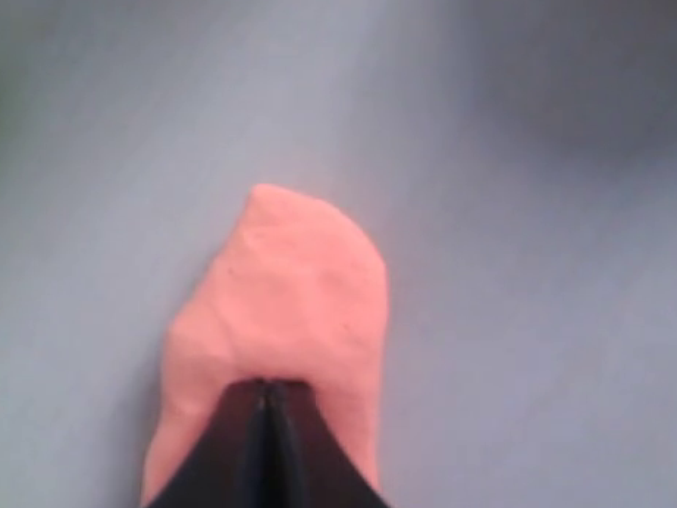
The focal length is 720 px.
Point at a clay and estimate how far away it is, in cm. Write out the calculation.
Location: (290, 306)
Edges: (167, 341), (381, 355)
Size in pixels = √((381 - 167)² + (355 - 341)²) = 214 px
Real size ≈ 3.6 cm
Depth = focal length × real size / size in pixels = 720 × 3.6 / 214 = 12.1 cm
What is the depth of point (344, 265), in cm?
12.3
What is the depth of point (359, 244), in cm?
12.5
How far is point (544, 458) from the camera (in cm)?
13.3
